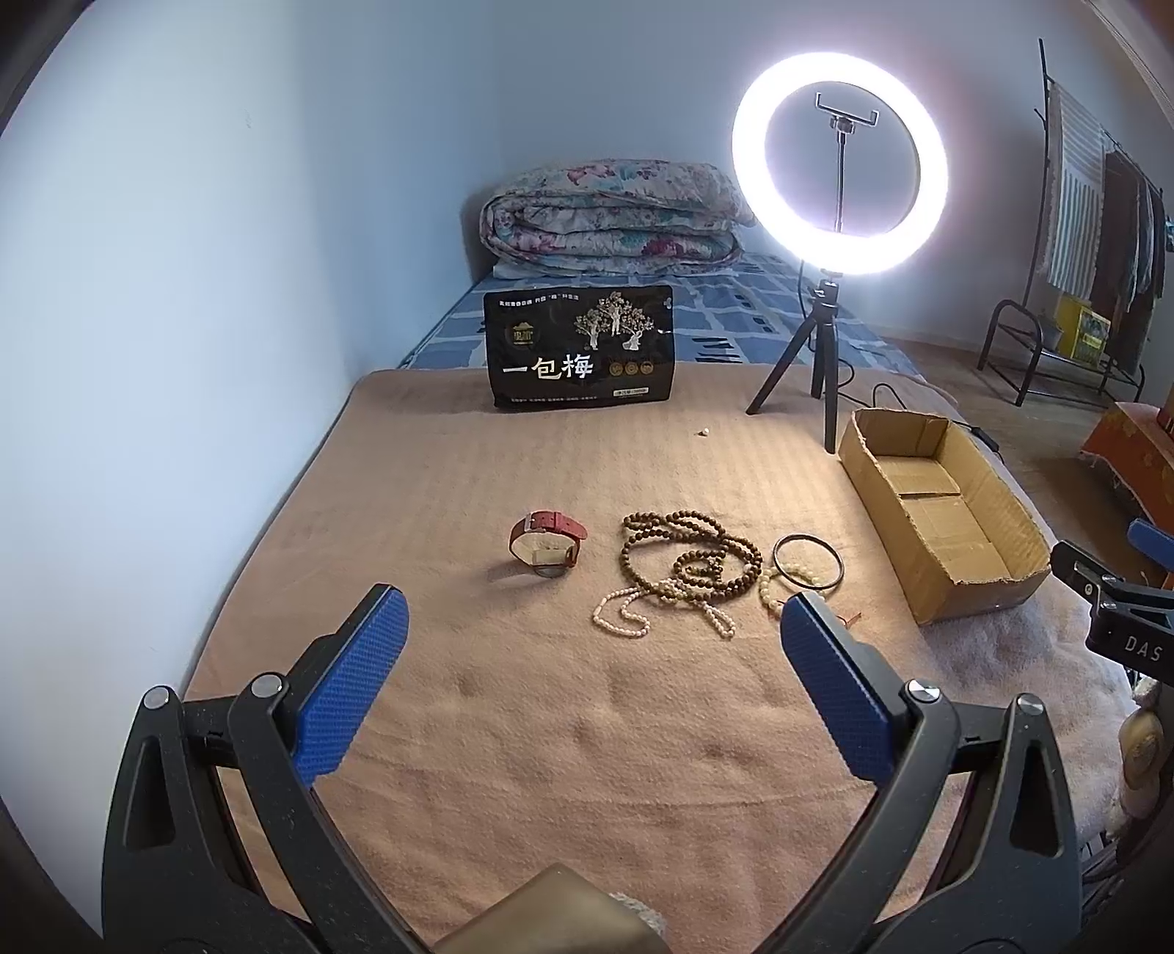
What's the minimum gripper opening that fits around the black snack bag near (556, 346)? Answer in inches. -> About 5.8 in.
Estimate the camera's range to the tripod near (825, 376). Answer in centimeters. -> Roughly 48.2 cm from the viewpoint.
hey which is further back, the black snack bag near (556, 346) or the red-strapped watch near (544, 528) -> I'd go with the black snack bag.
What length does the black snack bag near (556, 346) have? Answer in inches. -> 9.1 in, roughly.
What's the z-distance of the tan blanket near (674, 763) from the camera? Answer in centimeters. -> I'd estimate 23.8 cm.
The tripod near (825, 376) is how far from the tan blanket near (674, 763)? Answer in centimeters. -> About 44.7 cm.
